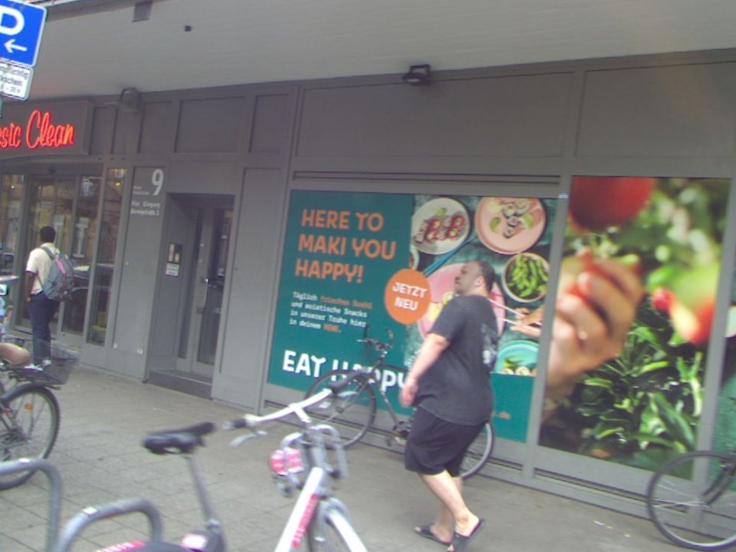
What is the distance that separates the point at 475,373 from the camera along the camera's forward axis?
441 cm

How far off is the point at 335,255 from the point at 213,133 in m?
2.24

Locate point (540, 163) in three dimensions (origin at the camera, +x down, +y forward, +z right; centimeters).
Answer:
(-89, 640, 141)

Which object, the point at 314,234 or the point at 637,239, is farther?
the point at 314,234

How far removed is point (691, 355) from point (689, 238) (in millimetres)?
840

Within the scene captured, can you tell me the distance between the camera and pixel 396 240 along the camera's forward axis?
7.07m

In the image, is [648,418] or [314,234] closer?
[648,418]

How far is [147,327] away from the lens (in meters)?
8.69

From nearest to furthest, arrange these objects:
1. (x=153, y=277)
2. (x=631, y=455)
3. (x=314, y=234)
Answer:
1. (x=631, y=455)
2. (x=314, y=234)
3. (x=153, y=277)

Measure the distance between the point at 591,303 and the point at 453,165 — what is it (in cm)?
168

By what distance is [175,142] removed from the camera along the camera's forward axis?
8724mm

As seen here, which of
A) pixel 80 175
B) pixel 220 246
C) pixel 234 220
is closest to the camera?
pixel 234 220

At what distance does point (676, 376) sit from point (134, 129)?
21.7 ft

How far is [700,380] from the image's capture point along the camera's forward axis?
5654 mm

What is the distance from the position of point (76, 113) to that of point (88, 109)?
0.73 ft

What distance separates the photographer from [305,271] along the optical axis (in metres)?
7.55

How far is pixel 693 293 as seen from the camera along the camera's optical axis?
574 cm

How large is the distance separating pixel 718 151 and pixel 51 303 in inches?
274

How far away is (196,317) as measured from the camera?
354 inches

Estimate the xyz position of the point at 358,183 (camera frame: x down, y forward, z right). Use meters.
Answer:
(-0.85, 7.29, -0.11)

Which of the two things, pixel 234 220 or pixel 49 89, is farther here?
pixel 49 89

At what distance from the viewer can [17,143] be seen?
33.6 feet

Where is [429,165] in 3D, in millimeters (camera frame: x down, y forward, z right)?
(-956, 6935, 537)
